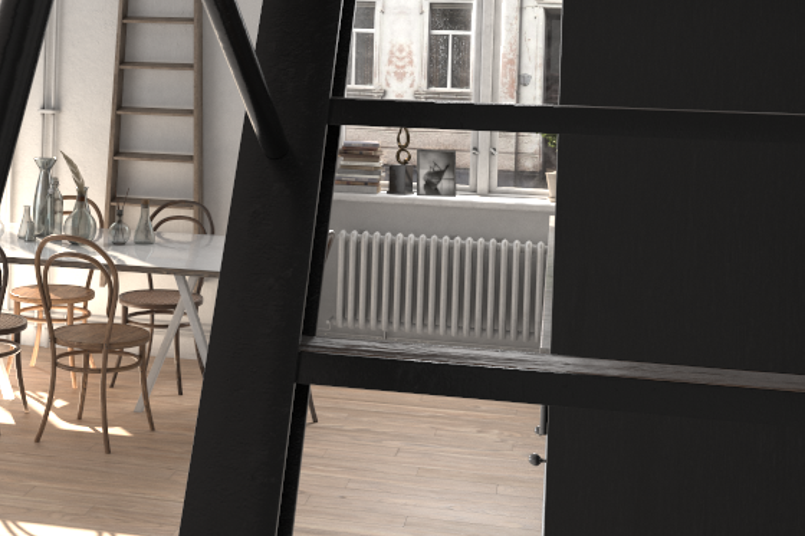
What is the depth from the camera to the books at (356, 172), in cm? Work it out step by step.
Opposite edges: (337, 169), (382, 173)
Actual size parallel to the image plane ≈ 25.7 cm
Size in pixels = √((382 - 337)² + (173 - 169)²) = 45 px
Focal length ≈ 1270 px
Distance = focal length · actual size / size in pixels = 1270 · 25.7 / 45 = 725.3 cm
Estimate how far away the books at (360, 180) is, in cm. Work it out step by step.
Opposite edges: (335, 180), (380, 181)
Actual size parallel to the image plane ≈ 25.6 cm
Size in pixels = √((380 - 335)² + (181 - 180)²) = 45 px
Distance = focal length · actual size / size in pixels = 1270 · 25.6 / 45 = 722.5 cm
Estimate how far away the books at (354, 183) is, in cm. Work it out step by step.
Opposite edges: (335, 181), (379, 183)
Actual size parallel to the image plane ≈ 25.4 cm
Size in pixels = √((379 - 335)² + (183 - 181)²) = 44 px
Distance = focal length · actual size / size in pixels = 1270 · 25.4 / 44 = 733.1 cm
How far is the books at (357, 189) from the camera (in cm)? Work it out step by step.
Opposite edges: (334, 188), (380, 189)
Actual size parallel to the image plane ≈ 25.8 cm
Size in pixels = √((380 - 334)² + (189 - 188)²) = 46 px
Distance = focal length · actual size / size in pixels = 1270 · 25.8 / 46 = 712.3 cm
